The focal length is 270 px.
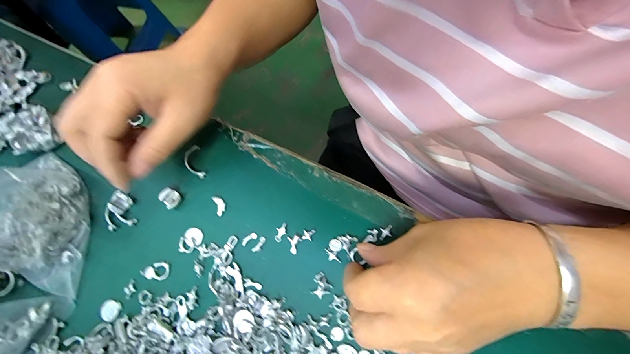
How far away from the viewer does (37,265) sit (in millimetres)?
227

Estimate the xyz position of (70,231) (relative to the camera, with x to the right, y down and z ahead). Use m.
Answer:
(-0.214, 0.048, 0.238)

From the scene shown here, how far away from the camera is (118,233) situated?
245 mm

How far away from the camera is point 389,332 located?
0.511 feet

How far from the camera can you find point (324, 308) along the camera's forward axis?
0.683 feet

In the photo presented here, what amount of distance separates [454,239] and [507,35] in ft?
0.373

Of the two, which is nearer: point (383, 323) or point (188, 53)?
point (383, 323)

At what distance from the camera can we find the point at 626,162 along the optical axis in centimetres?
13.6

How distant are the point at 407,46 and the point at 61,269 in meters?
0.326

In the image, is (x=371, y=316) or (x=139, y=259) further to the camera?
(x=139, y=259)

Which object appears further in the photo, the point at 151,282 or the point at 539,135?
the point at 151,282

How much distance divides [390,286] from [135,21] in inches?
62.24

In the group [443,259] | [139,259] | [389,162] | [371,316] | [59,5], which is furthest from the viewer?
[59,5]

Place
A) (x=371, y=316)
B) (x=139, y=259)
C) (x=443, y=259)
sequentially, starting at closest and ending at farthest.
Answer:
(x=443, y=259), (x=371, y=316), (x=139, y=259)

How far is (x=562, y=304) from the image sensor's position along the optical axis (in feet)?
0.429

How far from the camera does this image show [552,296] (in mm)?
131

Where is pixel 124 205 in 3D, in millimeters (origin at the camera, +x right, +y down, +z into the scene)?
(-174, 26, 249)

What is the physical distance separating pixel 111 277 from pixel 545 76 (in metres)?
0.329

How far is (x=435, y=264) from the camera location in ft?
0.470

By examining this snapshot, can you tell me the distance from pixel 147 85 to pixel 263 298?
0.174 metres

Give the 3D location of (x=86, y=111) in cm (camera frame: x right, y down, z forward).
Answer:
(-14.8, -4.2, 17.6)

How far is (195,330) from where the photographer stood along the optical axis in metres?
0.209

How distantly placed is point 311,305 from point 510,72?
0.652ft
